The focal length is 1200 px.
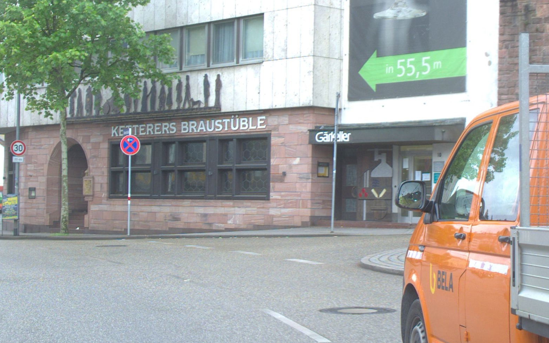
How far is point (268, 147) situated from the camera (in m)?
40.0

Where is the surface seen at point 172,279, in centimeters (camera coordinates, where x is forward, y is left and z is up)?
(1921, 164, -173)

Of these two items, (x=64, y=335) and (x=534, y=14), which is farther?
(x=534, y=14)

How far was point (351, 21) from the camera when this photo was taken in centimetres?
3831

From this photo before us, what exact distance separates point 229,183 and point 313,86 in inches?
214

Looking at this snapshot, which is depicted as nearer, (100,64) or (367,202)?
(367,202)

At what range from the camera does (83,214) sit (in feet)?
164

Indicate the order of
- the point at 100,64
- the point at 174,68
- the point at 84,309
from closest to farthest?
1. the point at 84,309
2. the point at 100,64
3. the point at 174,68

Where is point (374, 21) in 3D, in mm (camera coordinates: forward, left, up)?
(37654, -3145, 4693)

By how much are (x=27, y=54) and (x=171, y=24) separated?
7.46m

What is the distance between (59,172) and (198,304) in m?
35.3

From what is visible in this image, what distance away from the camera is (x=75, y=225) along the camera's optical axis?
4110cm

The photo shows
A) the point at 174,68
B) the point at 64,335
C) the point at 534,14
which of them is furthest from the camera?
the point at 174,68

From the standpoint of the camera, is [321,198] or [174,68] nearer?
[321,198]

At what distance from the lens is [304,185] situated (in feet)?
126

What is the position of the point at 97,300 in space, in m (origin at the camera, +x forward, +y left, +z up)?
(15.71, 2.33, -1.69)

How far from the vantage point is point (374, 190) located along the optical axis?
1474 inches

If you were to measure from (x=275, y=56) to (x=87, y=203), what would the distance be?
14.4 m

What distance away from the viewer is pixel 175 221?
143ft

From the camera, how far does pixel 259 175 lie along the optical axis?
4052cm

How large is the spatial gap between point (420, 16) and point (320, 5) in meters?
3.28

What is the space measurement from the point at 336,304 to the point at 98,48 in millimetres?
24584

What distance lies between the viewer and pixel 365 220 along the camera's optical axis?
125 feet
